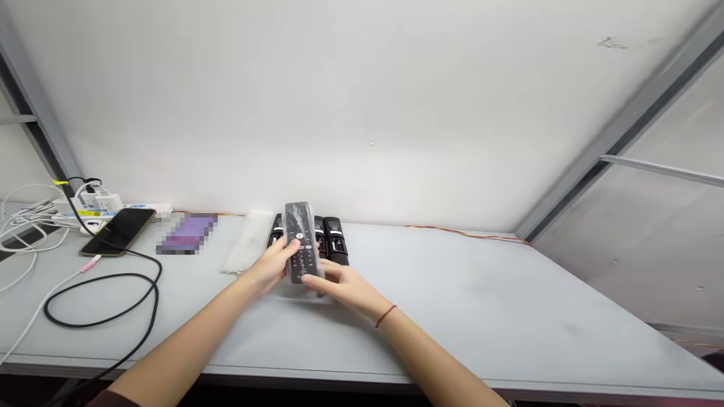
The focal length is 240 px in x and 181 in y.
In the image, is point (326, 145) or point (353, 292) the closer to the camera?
point (353, 292)

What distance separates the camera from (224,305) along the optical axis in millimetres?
283

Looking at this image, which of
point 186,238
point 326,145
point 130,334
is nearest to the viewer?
point 130,334

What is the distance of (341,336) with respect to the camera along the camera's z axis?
0.383 m

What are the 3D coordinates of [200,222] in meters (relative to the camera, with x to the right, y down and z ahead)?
(-0.363, 0.062, 0.486)

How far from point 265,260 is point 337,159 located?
1.205 ft

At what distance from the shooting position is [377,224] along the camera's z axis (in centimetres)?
70.5

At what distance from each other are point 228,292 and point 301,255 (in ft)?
0.405

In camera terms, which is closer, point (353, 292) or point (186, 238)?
point (353, 292)

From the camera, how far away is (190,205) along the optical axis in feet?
1.768

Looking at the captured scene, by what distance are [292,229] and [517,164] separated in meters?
0.595

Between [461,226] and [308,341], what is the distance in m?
0.537

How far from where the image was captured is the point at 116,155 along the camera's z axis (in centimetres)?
42.0

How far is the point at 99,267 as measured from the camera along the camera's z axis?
1.100 ft

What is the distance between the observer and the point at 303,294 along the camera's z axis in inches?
16.10

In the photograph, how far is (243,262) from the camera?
0.434m

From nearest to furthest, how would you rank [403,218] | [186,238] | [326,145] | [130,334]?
[130,334] → [186,238] → [326,145] → [403,218]

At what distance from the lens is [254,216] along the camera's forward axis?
1.814 ft

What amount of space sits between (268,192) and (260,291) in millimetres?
326

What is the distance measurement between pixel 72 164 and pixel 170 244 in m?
0.335

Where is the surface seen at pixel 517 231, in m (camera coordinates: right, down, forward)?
(0.387, 0.090, 0.785)

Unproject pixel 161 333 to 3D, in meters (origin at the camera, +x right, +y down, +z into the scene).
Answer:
(-0.259, 0.227, 0.278)

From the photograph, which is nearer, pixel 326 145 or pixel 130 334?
pixel 130 334
